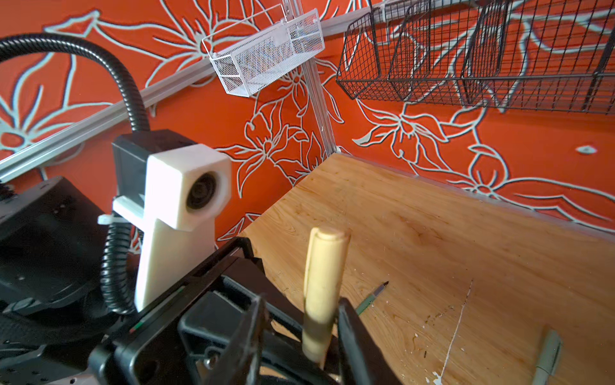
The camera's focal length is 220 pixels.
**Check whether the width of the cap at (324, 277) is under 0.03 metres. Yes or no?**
Yes.

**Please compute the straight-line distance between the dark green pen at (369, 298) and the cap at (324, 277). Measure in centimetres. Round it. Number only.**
40

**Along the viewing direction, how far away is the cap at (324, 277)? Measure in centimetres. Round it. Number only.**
8

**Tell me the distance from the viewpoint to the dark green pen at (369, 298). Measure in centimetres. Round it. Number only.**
42

